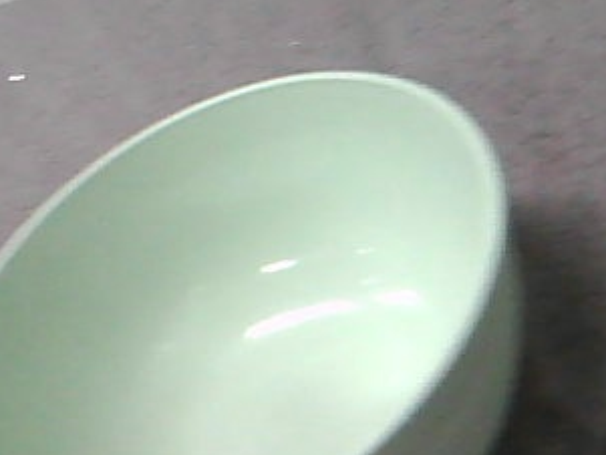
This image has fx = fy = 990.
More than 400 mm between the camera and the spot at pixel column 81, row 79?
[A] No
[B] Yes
B
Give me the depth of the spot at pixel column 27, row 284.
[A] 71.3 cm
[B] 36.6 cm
B
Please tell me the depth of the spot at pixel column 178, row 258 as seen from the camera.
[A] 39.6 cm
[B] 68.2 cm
A
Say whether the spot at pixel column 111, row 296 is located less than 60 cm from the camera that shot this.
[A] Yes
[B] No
A
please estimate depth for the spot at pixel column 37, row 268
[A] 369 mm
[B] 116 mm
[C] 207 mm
A
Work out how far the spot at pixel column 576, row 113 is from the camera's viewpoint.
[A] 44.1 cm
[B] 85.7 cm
A
